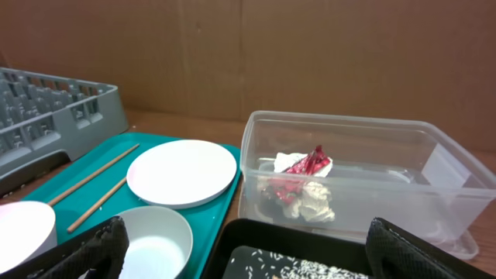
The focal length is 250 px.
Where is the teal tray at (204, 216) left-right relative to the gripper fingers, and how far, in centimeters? left: 6.2 cm
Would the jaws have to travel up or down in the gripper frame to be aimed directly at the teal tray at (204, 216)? down
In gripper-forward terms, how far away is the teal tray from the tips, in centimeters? approximately 21.5 cm
